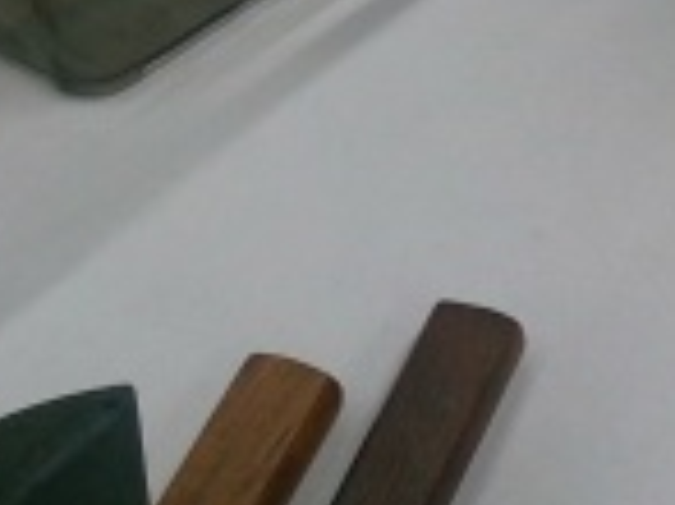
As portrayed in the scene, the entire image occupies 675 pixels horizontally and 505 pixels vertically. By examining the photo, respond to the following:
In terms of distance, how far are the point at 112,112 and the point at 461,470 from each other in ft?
0.384

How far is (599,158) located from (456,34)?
0.172 feet

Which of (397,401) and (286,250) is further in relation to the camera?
(286,250)

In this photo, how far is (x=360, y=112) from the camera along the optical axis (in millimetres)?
219

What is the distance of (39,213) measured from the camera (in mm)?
204

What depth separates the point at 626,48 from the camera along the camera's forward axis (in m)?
0.230

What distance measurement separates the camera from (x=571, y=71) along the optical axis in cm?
22.5

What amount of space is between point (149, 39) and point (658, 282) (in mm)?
120

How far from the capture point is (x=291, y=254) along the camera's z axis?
19.1cm

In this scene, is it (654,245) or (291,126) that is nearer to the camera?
(654,245)

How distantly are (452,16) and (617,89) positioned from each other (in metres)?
0.046

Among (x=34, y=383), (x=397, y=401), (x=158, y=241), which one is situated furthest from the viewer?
(x=158, y=241)

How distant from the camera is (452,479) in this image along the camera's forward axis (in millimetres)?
145

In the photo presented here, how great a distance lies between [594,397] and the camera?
0.531ft

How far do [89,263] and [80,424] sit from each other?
115 millimetres

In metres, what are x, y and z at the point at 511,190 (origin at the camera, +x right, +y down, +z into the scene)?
(0.035, -0.012, 0.199)

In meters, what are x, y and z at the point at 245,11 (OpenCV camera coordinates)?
(-0.020, -0.056, 0.247)

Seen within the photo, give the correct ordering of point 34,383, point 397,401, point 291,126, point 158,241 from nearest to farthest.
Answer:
point 397,401
point 34,383
point 158,241
point 291,126

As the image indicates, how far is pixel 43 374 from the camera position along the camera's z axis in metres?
0.177

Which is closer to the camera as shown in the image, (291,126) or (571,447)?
(571,447)

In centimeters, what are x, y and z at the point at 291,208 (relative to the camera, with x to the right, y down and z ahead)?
(-0.8, -0.8, 20.0)

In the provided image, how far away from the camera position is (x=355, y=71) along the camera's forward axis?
229mm

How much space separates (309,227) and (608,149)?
64mm
